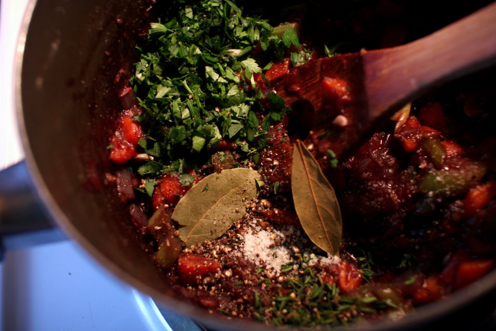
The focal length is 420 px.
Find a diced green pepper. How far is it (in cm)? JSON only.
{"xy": [453, 179], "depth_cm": 18.7}
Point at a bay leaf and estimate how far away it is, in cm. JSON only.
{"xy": [315, 201], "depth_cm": 19.1}
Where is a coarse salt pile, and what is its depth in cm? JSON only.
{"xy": [266, 250], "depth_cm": 19.9}
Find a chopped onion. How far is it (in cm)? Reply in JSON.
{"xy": [124, 184], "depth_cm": 19.6}
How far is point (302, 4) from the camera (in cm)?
22.4
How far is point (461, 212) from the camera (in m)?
0.184
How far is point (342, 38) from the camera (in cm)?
22.5
